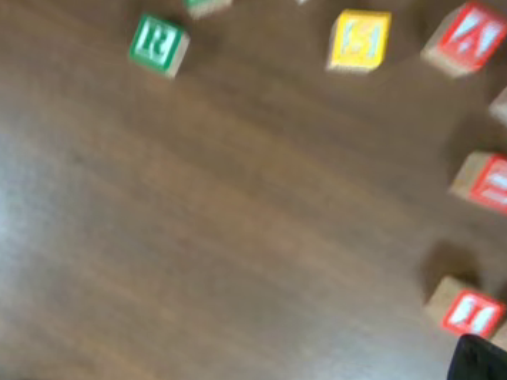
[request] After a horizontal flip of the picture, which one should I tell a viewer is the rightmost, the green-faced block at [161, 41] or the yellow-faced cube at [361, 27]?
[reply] the green-faced block
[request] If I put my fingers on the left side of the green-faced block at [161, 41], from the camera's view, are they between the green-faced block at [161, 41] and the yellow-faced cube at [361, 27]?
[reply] no
